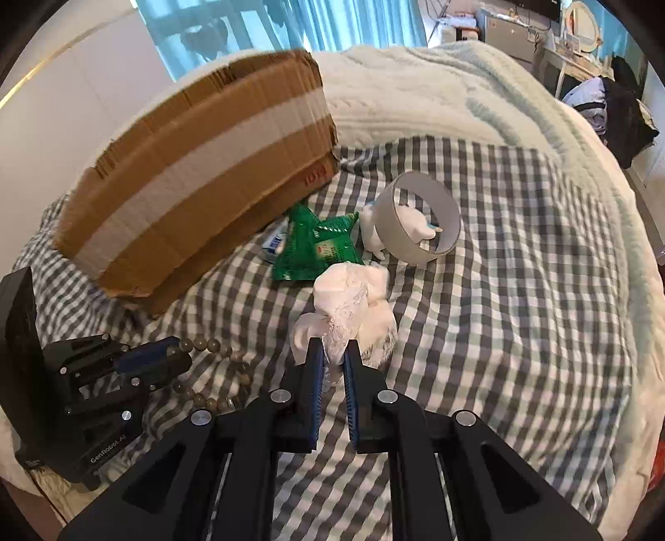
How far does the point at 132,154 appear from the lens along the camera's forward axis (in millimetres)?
124

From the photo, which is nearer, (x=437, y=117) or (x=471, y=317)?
(x=471, y=317)

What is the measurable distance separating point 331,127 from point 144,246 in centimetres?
20.3

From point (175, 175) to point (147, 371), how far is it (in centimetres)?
14.2

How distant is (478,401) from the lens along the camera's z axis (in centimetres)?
14.5

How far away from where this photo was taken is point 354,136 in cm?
30.9

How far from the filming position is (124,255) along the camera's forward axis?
0.157m

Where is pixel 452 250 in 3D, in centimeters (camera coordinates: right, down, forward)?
(11.2, -2.0, 22.2)

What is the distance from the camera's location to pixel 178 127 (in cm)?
13.7

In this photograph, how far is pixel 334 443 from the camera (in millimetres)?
174

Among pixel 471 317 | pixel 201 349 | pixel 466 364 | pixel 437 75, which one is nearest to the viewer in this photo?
pixel 466 364

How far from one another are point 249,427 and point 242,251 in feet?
0.657

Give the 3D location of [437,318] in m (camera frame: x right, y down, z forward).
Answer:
(0.085, 0.038, 0.192)

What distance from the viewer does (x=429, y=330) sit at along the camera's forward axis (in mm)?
179

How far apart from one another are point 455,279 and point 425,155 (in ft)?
0.508

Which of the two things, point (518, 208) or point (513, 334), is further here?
point (518, 208)

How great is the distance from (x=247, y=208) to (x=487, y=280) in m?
0.227

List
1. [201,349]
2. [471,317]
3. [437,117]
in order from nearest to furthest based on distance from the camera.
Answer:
[471,317], [201,349], [437,117]

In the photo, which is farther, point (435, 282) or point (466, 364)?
point (435, 282)

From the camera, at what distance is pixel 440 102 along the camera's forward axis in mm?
341

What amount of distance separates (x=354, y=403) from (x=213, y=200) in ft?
0.608

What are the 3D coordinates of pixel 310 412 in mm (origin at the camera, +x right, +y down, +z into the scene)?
(-7, 45, 73)

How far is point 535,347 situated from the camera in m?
0.145
